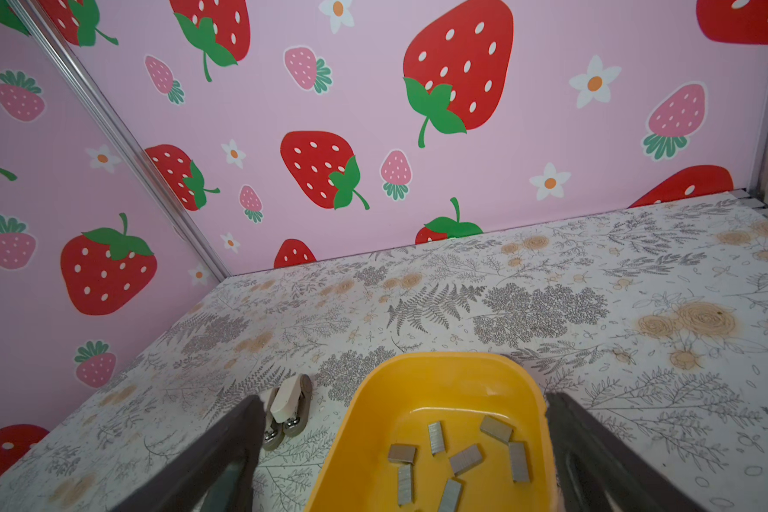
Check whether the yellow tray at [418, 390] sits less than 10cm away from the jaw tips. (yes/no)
no

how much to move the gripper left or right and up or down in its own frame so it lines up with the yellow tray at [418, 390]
1.5cm right and 17.5cm down

